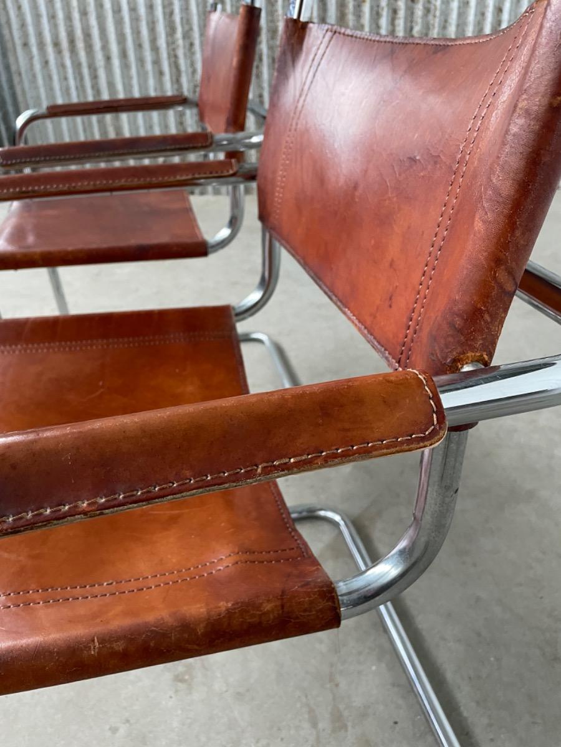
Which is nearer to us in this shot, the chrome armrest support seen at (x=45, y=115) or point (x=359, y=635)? That would be point (x=359, y=635).
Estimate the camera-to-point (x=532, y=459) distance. Roughly 165 centimetres from the viewpoint.
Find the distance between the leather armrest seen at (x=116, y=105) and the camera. 186 centimetres from the camera.
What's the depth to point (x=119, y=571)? Estimated at 109 centimetres.
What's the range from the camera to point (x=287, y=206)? It's 132 centimetres away.
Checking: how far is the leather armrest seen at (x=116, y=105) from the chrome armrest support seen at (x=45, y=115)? That's roughly 13 centimetres.
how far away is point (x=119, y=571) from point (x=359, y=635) Just about 44 centimetres.
